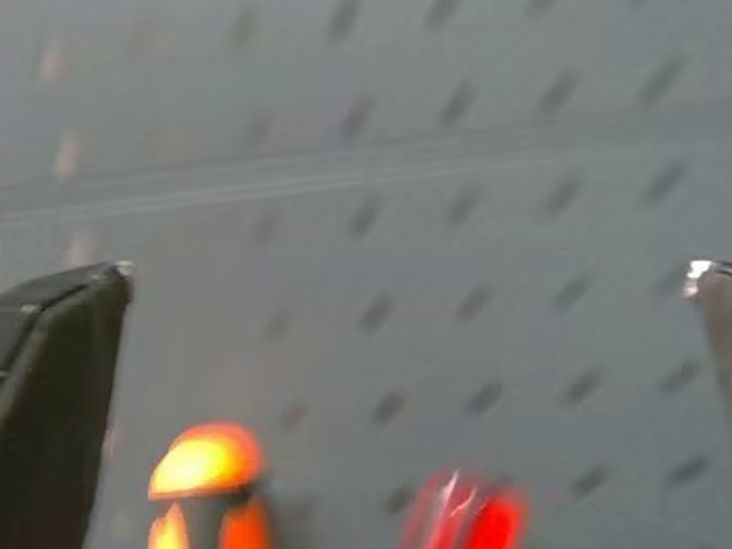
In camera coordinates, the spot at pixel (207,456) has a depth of 7.5 inches.
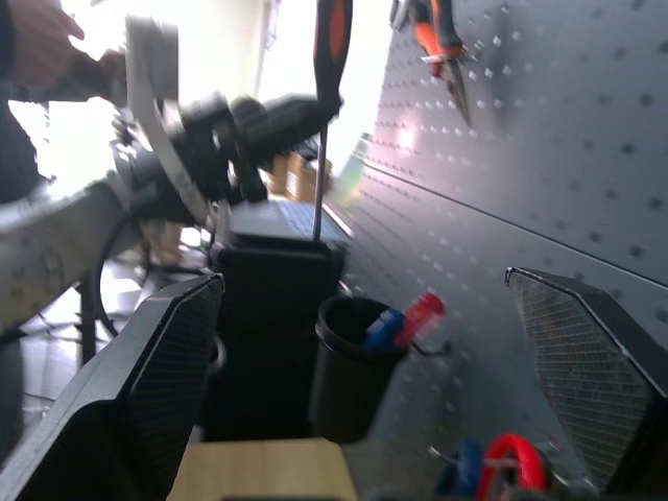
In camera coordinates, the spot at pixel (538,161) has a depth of 10.4 inches.
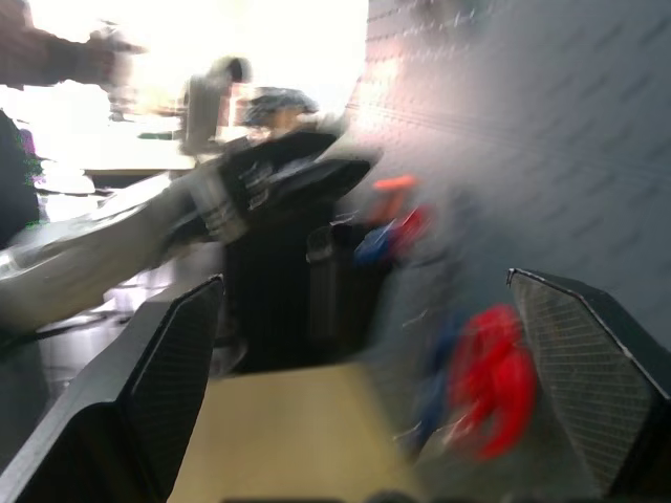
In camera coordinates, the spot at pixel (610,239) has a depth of 8.5 inches.
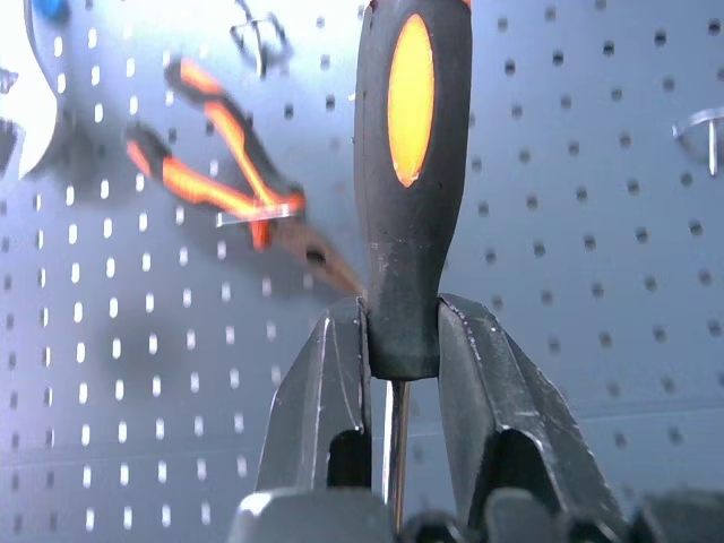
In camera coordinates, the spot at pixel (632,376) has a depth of 8.4 inches.
